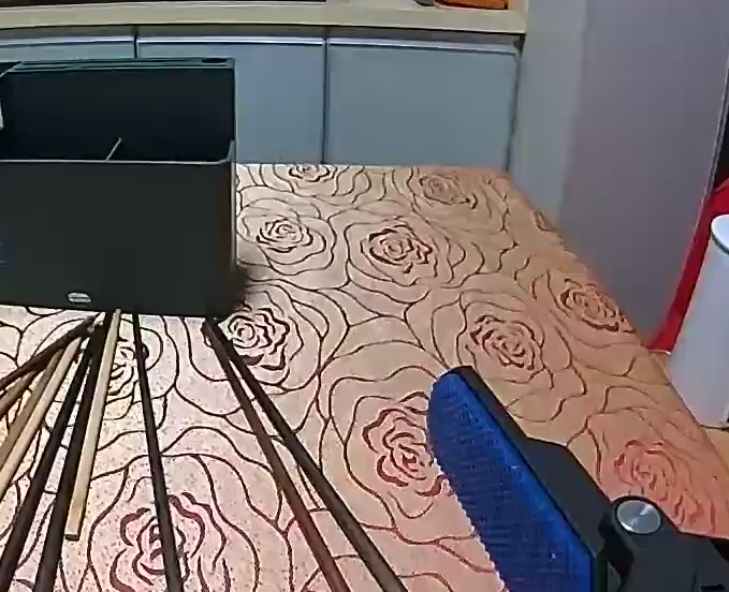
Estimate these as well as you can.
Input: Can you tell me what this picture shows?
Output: It shows a gripper finger reaching over a table with a rose-patterned covering, where several thin sticks lie in front of a dark box-shaped container.
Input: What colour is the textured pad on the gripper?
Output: The textured pad on the gripper is blue.
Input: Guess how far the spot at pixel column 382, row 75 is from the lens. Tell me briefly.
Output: About 120.5cm from the camera.
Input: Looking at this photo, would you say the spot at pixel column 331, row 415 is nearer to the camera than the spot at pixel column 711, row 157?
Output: yes
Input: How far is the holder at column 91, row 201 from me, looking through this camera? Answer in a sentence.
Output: The holder at column 91, row 201 sits about 38.6cm away.
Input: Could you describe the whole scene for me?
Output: A dark, open-topped container with a divider stands on a table covered in a rose pattern, with dark and light sticks fanned out in front of it. Part of a gripper reaches in from the lower right. Behind the table are greyish cabinet doors under a pale countertop, and a white object and something red are at the right edge.
